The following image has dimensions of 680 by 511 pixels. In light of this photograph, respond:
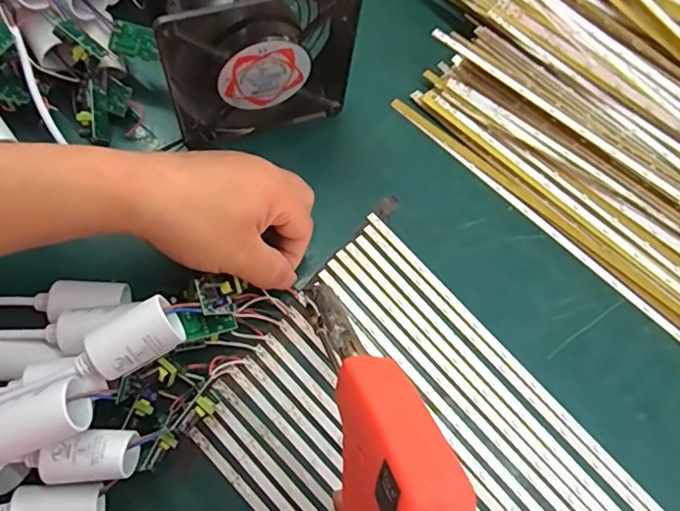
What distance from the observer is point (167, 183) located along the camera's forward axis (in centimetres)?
26.5

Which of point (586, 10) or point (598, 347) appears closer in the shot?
point (598, 347)

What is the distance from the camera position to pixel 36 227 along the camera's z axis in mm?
263

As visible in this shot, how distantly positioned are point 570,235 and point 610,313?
0.195 feet

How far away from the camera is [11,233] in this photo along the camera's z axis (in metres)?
0.263

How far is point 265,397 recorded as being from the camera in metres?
0.329

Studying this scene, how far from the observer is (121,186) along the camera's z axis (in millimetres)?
257

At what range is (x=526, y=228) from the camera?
1.293 feet

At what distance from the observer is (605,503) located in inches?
13.08

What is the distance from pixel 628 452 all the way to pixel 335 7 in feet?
1.049

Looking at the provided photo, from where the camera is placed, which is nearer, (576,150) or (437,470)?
(437,470)

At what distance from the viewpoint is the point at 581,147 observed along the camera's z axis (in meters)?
0.402

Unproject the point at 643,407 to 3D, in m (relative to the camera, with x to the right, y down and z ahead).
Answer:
(0.190, 0.096, 0.357)

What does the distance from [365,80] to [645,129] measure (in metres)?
0.202

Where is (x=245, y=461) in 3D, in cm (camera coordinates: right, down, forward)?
(-5.6, 12.0, 31.5)

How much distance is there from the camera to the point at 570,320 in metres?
0.373

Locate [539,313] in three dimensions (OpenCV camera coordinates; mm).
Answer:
(132, 38, 372)

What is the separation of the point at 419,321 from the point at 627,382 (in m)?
0.137

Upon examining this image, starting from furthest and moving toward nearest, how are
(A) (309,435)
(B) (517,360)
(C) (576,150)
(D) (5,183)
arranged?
(C) (576,150) → (B) (517,360) → (A) (309,435) → (D) (5,183)

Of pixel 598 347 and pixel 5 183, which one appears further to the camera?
pixel 598 347

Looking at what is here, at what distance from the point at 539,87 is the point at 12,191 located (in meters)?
0.347

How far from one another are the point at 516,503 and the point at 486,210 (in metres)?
0.190

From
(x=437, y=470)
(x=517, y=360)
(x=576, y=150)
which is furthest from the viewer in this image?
(x=576, y=150)
